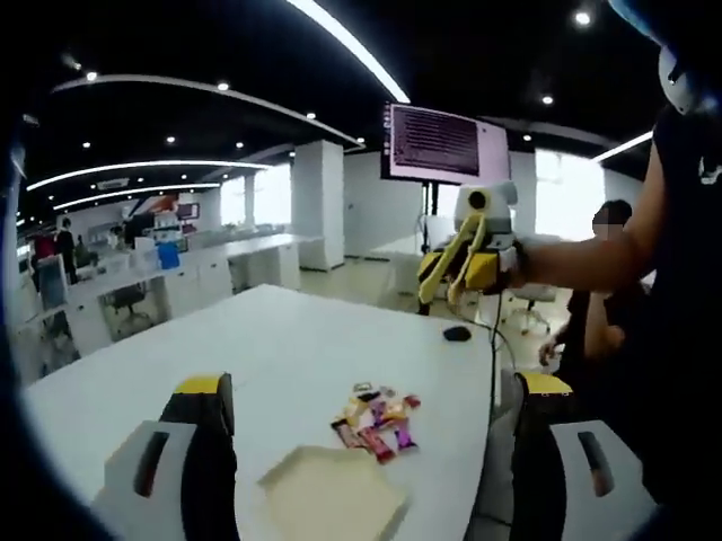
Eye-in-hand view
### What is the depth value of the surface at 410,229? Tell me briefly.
I'd say 4.69 meters.

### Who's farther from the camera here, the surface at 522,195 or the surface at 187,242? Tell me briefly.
That would be the surface at 522,195.

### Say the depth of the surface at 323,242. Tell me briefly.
4.34 meters.

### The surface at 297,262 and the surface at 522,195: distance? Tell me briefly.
My estimate is 4.14 meters.

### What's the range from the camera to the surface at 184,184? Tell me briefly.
Looks like 4.77 meters.

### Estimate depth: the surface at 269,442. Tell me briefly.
Approximately 0.34 meters.

